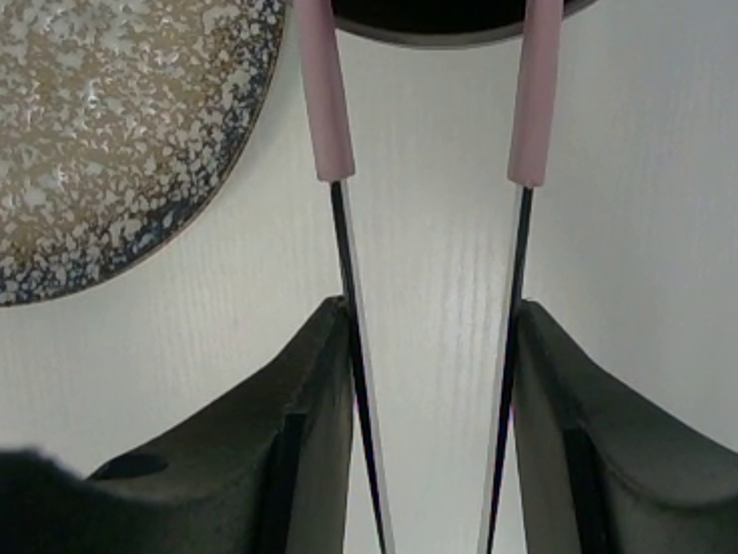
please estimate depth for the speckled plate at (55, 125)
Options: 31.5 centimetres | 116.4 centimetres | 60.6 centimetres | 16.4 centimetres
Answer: 31.5 centimetres
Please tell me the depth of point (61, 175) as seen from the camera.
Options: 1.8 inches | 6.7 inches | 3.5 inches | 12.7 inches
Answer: 12.7 inches
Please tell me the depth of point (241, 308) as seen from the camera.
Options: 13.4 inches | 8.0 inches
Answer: 13.4 inches
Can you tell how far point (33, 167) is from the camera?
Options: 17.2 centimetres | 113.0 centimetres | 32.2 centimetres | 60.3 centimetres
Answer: 32.2 centimetres
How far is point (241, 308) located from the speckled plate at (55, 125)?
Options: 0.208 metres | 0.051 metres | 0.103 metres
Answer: 0.103 metres
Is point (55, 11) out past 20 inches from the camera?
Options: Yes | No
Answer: No
